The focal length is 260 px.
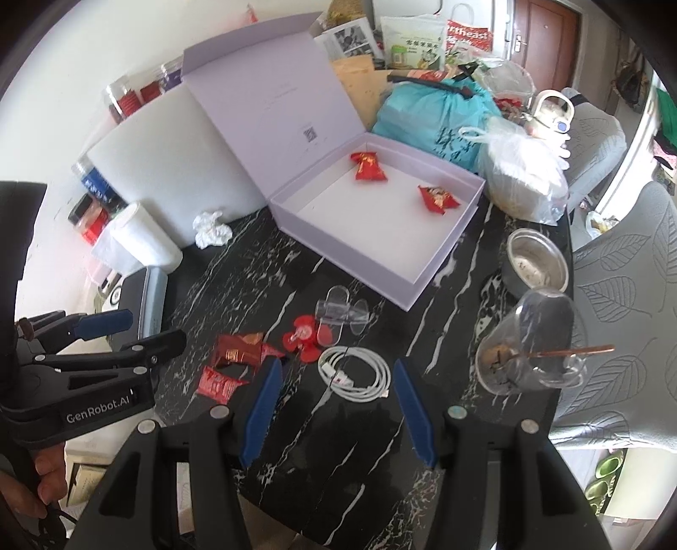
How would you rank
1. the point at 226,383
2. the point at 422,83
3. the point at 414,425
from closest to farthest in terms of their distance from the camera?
the point at 414,425 < the point at 226,383 < the point at 422,83

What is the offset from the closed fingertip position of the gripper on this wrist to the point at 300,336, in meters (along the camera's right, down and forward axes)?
(-0.040, 0.011, 0.142)

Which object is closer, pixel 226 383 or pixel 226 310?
pixel 226 383

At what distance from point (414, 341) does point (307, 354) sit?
11.9 cm

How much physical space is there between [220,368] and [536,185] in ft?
1.581

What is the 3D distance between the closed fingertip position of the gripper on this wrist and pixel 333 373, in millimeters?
144

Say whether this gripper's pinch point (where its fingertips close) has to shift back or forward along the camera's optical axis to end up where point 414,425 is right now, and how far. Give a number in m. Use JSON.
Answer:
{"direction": "back", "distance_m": 0.048}

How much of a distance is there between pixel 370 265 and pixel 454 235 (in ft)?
0.418

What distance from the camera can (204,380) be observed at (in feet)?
0.881

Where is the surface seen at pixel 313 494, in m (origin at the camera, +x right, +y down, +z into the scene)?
(-0.024, 0.211, 0.211)

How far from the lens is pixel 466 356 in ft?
0.856

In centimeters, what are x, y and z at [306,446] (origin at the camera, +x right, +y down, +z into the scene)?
(-3.1, 16.0, 23.7)

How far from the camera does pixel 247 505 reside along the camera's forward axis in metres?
0.206

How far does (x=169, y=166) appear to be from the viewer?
277mm

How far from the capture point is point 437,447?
0.063m

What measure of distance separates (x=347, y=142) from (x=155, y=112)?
303 millimetres

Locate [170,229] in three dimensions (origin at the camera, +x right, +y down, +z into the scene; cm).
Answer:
(-26.6, -10.0, 34.8)

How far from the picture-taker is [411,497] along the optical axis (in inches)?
7.81

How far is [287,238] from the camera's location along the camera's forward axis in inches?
14.23

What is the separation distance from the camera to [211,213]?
0.363 meters

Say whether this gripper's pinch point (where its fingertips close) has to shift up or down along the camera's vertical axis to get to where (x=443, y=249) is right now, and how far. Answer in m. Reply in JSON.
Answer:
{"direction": "up", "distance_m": 0.087}

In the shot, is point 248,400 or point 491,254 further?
point 491,254

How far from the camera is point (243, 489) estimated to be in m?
0.216

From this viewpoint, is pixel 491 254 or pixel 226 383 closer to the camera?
pixel 226 383

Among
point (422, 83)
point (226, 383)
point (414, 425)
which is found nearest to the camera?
point (414, 425)

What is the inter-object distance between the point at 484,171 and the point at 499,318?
22.5 cm

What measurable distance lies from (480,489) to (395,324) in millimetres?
249
